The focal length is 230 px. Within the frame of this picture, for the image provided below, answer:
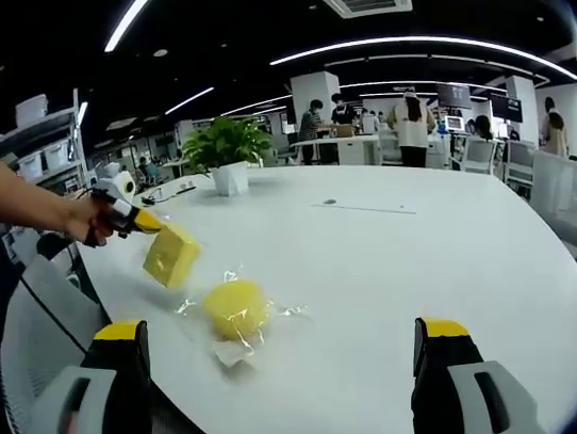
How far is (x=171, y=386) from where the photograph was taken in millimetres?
165

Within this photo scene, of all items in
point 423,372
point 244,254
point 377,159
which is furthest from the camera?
point 377,159

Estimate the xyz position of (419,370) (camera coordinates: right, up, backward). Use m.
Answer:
(0.057, -0.064, -0.066)

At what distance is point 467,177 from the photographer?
85.9 centimetres

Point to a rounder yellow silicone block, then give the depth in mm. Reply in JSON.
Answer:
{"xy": [237, 306], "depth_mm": 245}

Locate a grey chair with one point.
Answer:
[40, 324]

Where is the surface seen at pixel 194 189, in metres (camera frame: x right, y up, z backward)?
(-0.548, 0.165, -1.224)

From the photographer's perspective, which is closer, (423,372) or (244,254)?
(423,372)

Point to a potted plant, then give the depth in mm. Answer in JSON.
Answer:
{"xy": [227, 145], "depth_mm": 785}

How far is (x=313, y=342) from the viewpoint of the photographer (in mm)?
221

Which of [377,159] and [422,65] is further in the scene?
[422,65]

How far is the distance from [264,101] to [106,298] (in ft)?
20.101

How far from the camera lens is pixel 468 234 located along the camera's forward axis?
0.386 m

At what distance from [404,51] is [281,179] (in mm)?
4546

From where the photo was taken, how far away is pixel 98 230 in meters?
0.310

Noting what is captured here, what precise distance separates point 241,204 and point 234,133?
28.0cm

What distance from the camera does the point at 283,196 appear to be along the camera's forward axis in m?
0.822

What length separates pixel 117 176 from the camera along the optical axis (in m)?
0.336

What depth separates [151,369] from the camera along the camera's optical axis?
0.183 m

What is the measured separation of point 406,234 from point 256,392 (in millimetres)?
414

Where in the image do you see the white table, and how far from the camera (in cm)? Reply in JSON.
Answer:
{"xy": [418, 260], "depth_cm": 33.6}
